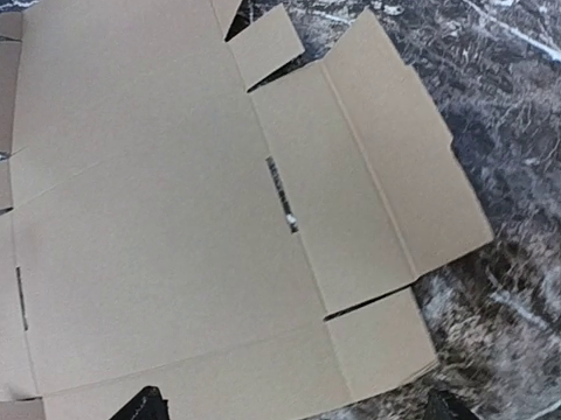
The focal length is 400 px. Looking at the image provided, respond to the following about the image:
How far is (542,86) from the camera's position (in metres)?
0.26

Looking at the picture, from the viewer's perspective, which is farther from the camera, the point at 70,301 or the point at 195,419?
the point at 70,301

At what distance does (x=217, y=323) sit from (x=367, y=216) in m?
0.12

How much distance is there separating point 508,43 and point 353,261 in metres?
0.22

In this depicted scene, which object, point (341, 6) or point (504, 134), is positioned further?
point (341, 6)

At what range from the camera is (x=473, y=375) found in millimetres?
221

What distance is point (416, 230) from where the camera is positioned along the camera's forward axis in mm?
241

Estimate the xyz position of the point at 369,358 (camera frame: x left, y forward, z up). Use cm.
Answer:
(-5.6, 23.8, -9.5)

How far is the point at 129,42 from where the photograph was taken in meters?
0.36

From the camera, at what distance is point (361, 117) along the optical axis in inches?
10.77

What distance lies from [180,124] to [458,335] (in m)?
0.26

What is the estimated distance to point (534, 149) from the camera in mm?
249

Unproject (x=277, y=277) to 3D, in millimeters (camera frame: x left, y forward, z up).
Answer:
(2, 265, -45)

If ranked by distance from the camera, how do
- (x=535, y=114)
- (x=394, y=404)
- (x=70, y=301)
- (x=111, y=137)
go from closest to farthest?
(x=394, y=404) < (x=535, y=114) < (x=70, y=301) < (x=111, y=137)

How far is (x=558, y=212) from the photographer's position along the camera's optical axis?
0.23 meters

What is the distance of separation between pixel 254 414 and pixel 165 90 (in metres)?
0.27

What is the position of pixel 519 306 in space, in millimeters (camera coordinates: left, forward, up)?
(-157, 225, -64)

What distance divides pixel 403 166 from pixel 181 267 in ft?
0.55

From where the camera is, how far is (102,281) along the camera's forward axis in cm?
29.2

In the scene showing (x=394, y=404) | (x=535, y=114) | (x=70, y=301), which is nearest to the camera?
(x=394, y=404)

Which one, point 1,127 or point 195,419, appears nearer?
point 195,419

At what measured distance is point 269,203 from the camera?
28.0cm

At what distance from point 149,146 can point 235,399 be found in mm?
207
